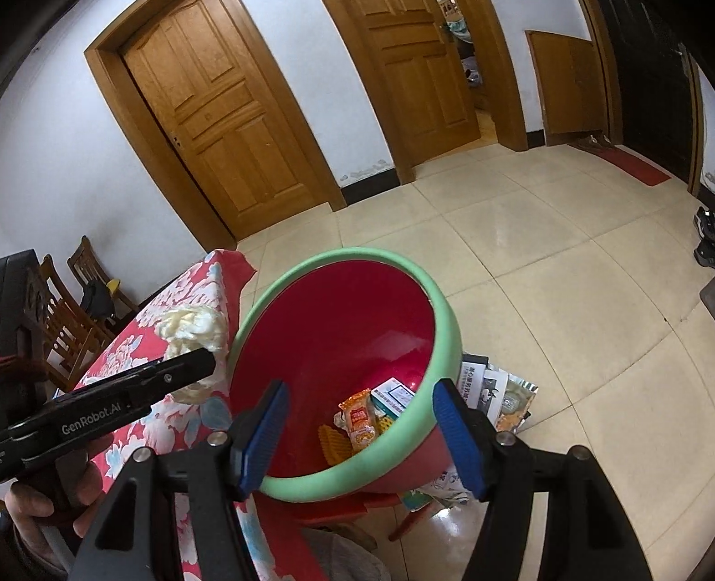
(1) Roughly how far is the orange snack packet at (359, 420) from pixel (324, 114) in the actual scene (cm)? Roughly is fine.
Solution: 148 cm
(2) Please report the distance between the lens and the orange snack packet at (359, 420). (Unit: cm) Roughly is fine.
Solution: 37 cm
(3) How far from the camera would you say pixel (419, 297) is (cm)? Roughly is fine.
Solution: 26 cm
